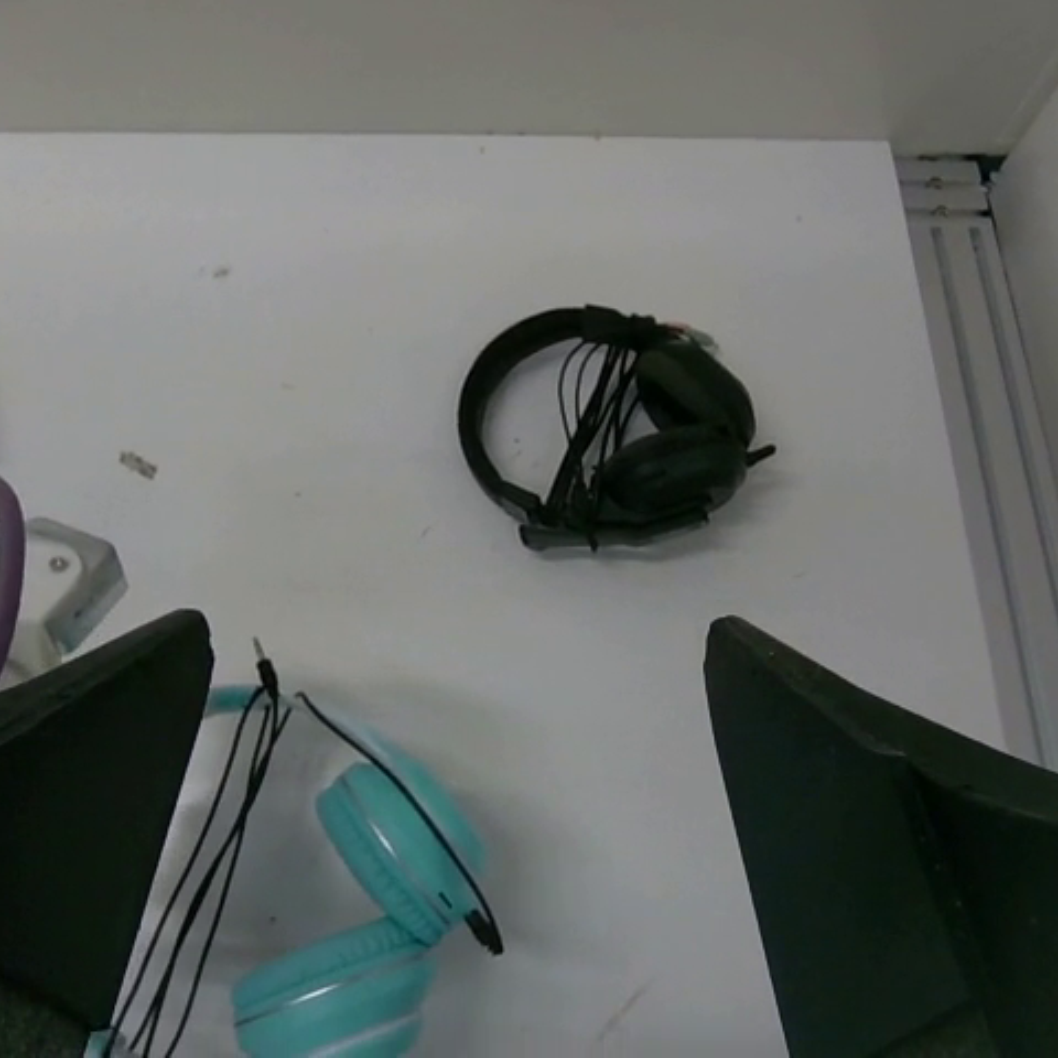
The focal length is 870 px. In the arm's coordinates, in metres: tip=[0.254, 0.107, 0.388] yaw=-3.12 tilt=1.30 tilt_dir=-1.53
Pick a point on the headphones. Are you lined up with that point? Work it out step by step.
Headphones: at (622, 490)
Spot straight below the gripper: (520, 831)
Offset right in the picture ≈ 0.064 m
Offset up in the picture ≈ 0.188 m
Picture right, in the arm's axes = (cos(yaw), sin(yaw)) = (cos(-3.12), sin(-3.12)) = (-1.000, -0.022)
Picture up, in the arm's axes = (-sin(yaw), cos(yaw)) = (0.022, -1.000)
Move = offset right * picture right + offset up * picture up = 0.064 * (-1.000, -0.022) + 0.188 * (0.022, -1.000) = (-0.060, -0.189) m
New position = tip + move = (0.254, 0.107) + (-0.060, -0.189) = (0.194, -0.082) m
Length of the move = sqrt((-0.060)^2 + (-0.189)^2) = 0.198 m
Lined up (within 0.02 m)? 0.198 >= 0.02, so no
